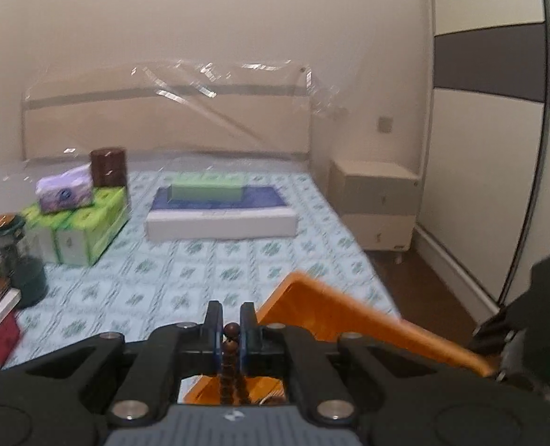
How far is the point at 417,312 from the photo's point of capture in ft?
4.59

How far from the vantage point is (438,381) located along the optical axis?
67 millimetres

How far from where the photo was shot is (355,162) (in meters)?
1.79

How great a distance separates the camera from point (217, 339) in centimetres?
10.1

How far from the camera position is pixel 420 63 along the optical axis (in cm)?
168.1

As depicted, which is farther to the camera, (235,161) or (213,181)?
(235,161)

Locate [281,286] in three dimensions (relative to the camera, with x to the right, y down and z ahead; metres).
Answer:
(0.008, 0.074, 0.407)

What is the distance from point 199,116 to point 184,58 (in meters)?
0.31

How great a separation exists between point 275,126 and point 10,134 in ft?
4.60

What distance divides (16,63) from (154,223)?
1.51 metres

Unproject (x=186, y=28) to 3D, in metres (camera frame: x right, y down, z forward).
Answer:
(-0.414, -0.974, 1.517)

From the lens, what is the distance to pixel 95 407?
0.207 ft

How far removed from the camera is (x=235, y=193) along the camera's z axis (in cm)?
89.1

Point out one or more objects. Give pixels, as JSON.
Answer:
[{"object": "brown bead strand", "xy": [231, 364]}]

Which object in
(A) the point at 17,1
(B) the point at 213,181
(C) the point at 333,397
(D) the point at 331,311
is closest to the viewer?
(C) the point at 333,397

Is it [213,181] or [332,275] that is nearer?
[332,275]

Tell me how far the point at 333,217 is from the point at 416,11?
1.44 meters

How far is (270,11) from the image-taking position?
60.33 inches
